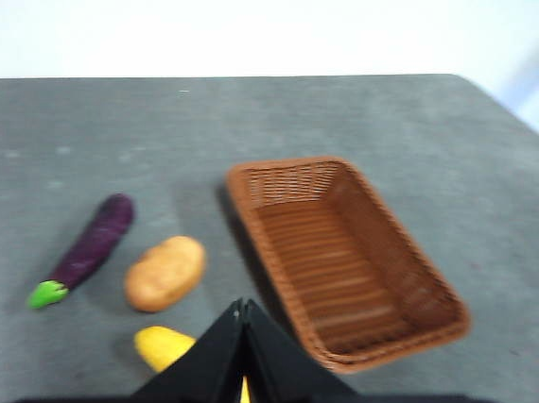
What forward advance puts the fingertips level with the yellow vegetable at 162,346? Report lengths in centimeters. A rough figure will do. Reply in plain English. Counting only the direction the gripper points, the yellow vegetable at 162,346 is ahead of the jaw tips by 21 centimeters.
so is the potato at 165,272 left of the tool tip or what Yes.
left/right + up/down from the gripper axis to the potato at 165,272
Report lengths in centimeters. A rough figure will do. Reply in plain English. The in-plane displacement from the gripper axis to the potato at 165,272 amounts to 8 centimeters to the left and 12 centimeters down.
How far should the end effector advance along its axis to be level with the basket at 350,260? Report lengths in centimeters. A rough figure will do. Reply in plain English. The axial distance from the jaws to the basket at 350,260 is 39 centimeters.
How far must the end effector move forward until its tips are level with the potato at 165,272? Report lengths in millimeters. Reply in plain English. Along where the gripper points, the separation between its tips and the potato at 165,272 is 269 millimeters.
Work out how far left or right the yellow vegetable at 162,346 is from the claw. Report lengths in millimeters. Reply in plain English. Laterally, the yellow vegetable at 162,346 lies away from the gripper tips by 74 millimeters to the left.
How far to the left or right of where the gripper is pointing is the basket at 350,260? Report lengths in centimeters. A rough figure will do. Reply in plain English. Relative to the jaws, the side-to-side position of the basket at 350,260 is 14 centimeters to the right.
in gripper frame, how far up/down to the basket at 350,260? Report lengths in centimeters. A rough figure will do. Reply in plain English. The up/down move of the end effector in its own frame that lines it up with the basket at 350,260 is 16 centimeters down.
